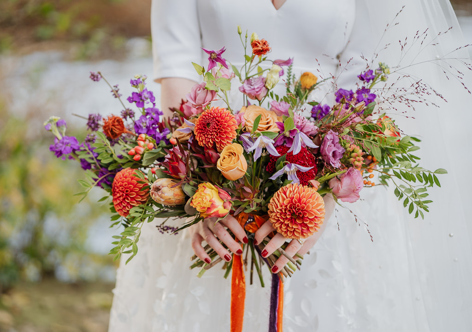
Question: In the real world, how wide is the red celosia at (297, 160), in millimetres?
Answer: 70

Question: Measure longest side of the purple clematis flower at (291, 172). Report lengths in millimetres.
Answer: 63

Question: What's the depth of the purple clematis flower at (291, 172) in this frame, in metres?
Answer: 0.722

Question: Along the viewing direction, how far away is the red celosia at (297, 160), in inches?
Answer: 28.7

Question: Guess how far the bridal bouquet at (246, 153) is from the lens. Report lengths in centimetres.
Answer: 74.1

